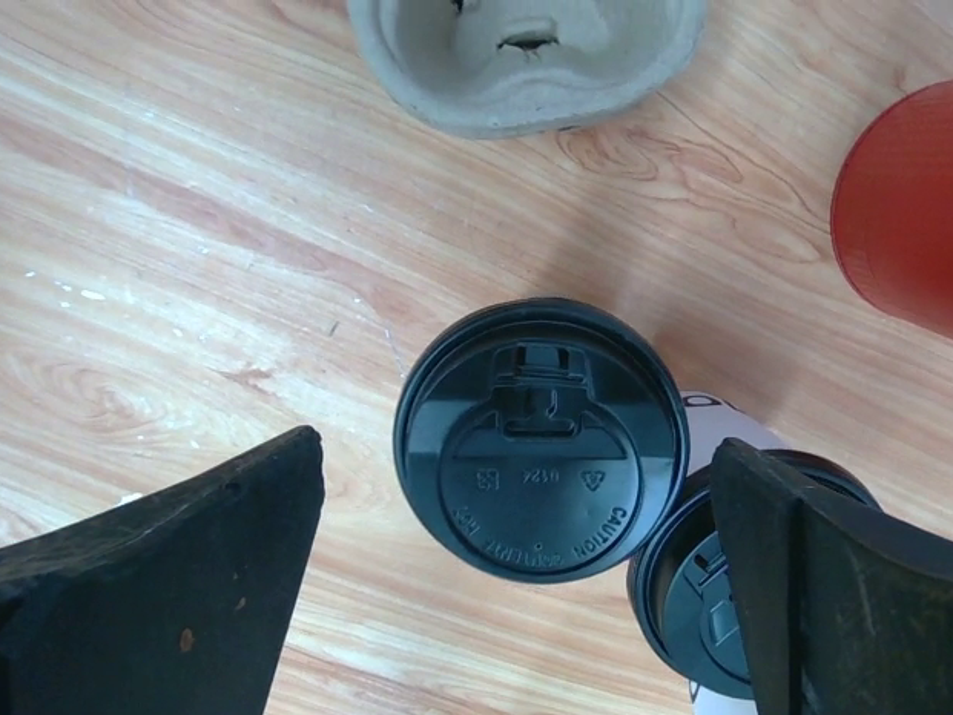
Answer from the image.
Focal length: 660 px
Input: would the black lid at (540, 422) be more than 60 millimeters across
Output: Yes
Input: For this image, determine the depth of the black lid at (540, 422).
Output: Roughly 188 millimeters
